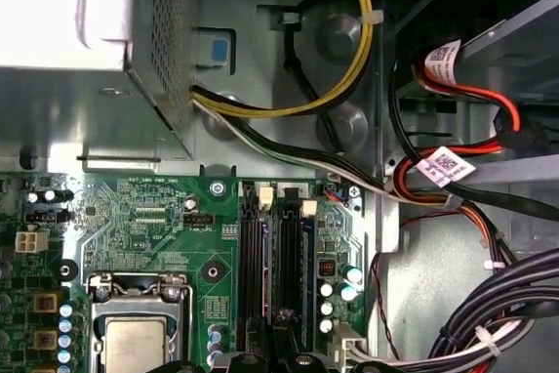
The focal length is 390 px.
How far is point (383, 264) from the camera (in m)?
0.221
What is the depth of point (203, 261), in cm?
20.1
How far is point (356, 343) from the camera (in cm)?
18.3
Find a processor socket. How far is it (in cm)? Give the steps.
Pixel: (135, 347)
Opposite edges: (104, 350), (164, 350)
Size in pixels = 164 - 104 = 60 px
True size ≈ 2.9 cm
Distance = focal length × true size / size in pixels = 390 × 2.9 / 60 = 18.9 cm
